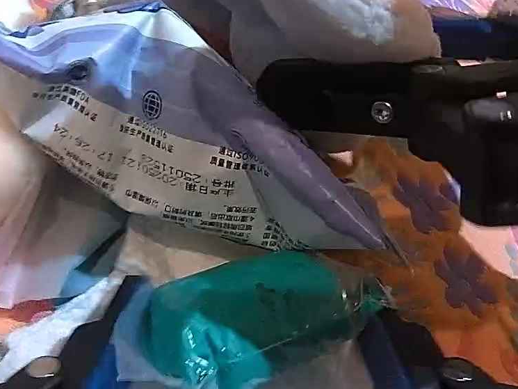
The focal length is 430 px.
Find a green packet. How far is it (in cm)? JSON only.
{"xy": [216, 333], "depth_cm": 9.6}
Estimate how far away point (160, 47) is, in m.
0.096
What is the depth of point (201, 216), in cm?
10.8
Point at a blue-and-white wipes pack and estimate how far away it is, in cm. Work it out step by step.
Position in the image: (123, 94)
Edges: (104, 194), (220, 57)
Size in pixels = sqrt((220 - 104)**2 + (194 - 57)**2) = 180 px
Actual size ~ 4.4 cm
Depth = focal length * actual size / size in pixels = 430 * 4.4 / 180 = 10.5 cm
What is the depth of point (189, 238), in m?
0.122
